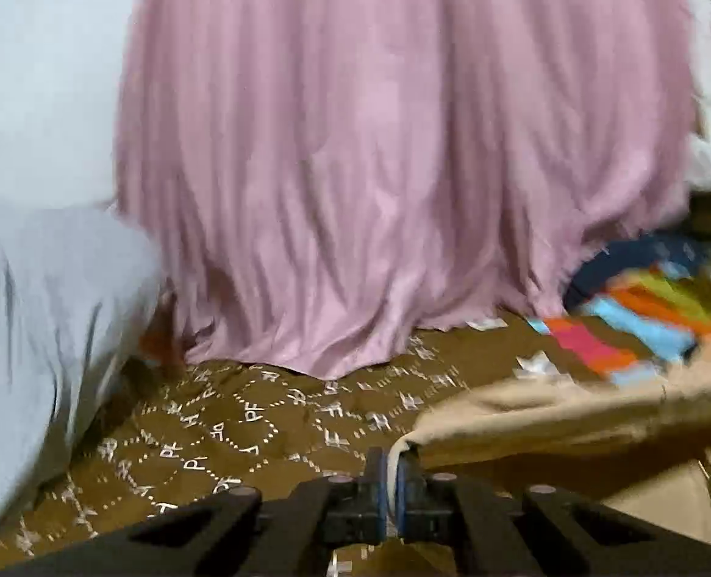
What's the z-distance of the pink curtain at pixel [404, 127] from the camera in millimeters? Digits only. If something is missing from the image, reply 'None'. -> 911
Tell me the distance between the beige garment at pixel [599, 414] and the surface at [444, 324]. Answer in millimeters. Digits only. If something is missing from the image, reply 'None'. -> 850
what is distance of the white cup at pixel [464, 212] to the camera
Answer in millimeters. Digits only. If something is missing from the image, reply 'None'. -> None
